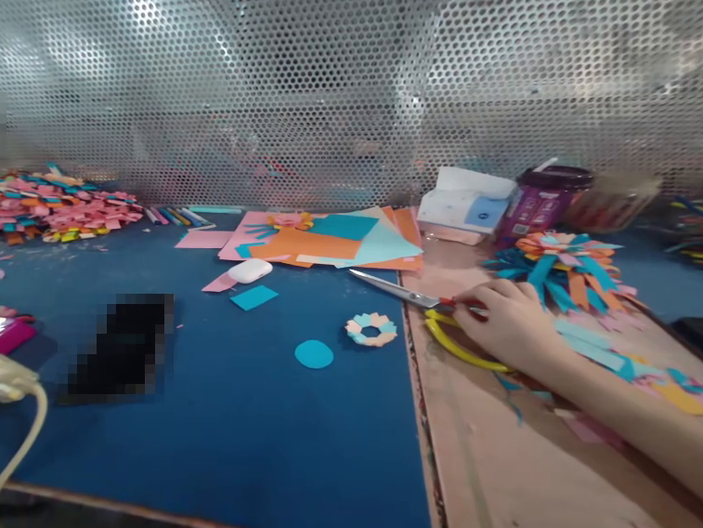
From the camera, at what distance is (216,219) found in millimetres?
580

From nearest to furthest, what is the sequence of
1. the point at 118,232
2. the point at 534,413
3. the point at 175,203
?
the point at 534,413 < the point at 118,232 < the point at 175,203

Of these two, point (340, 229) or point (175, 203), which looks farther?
point (175, 203)

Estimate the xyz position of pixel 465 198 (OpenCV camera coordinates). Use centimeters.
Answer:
(17.0, -13.2, 49.0)

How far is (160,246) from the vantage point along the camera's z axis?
470 millimetres

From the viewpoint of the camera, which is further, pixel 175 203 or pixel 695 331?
pixel 175 203

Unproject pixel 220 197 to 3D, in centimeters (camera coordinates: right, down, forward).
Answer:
(-33.4, -22.6, 70.6)

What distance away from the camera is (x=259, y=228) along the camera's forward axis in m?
0.524

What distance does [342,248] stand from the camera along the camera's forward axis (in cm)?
47.7

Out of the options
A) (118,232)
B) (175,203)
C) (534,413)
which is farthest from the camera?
(175,203)

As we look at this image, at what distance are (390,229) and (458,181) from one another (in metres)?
0.139

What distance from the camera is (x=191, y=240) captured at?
1.601 ft

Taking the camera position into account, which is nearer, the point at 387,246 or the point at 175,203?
the point at 387,246

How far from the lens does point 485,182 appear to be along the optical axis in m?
0.484

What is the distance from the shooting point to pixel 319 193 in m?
0.651

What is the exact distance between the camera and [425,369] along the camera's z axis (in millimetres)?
292

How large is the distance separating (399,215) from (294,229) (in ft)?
0.656

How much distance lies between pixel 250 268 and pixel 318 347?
183 mm

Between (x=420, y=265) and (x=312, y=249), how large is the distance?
166 millimetres

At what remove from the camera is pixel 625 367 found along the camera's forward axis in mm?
316

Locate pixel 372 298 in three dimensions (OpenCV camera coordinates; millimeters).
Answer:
(24, 58, 376)

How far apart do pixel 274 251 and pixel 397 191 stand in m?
0.315

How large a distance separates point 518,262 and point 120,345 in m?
0.518
